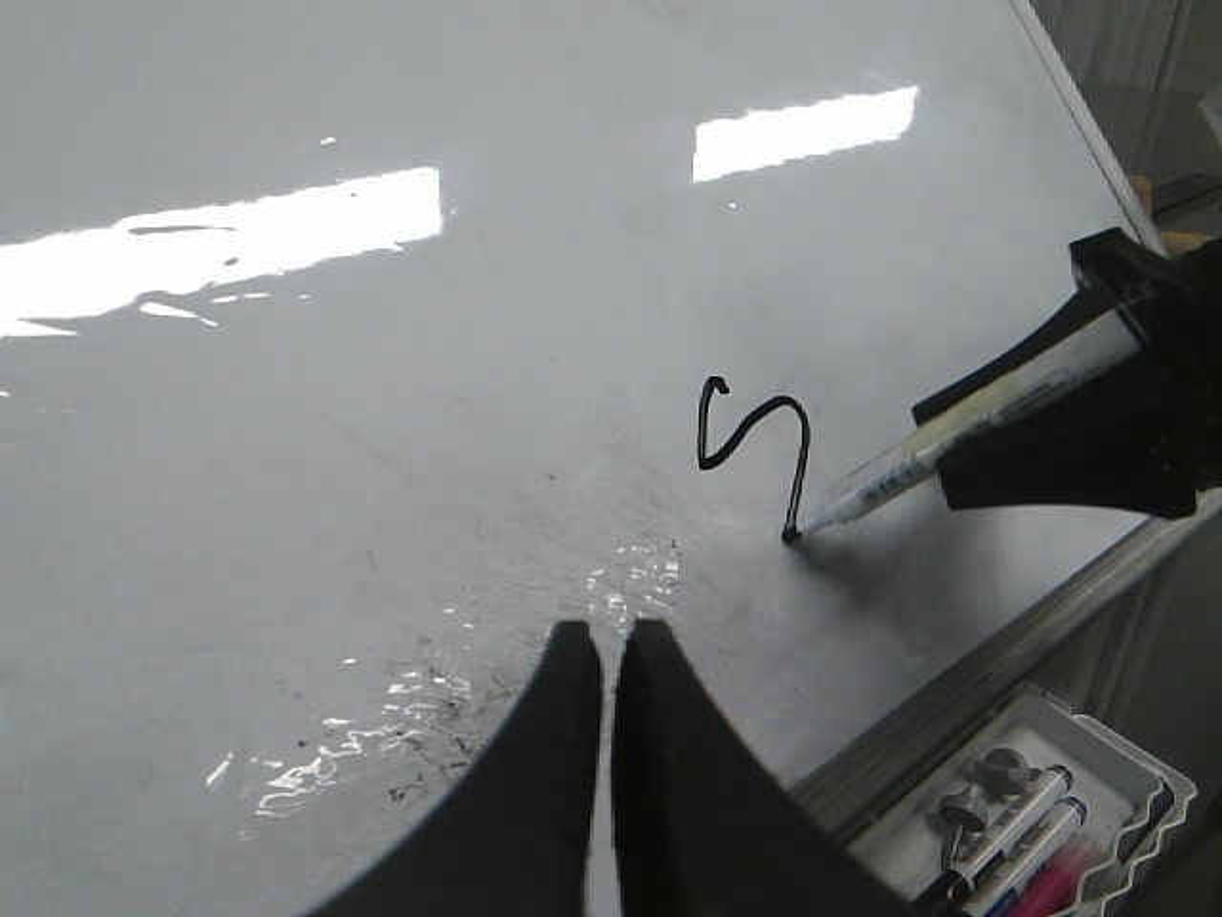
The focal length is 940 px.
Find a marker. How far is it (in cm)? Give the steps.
Location: (1104, 342)
Edges: (800, 525), (1129, 328)
Size in the image = sqrt((1129 - 800)^2 + (525 - 328)^2) = 383 px
True size: about 12.8 cm
Depth = focal length * true size / size in the image = 940 * 12.8 / 383 = 31.4 cm
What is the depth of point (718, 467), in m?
0.342
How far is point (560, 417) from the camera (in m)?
0.311
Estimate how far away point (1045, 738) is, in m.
0.586
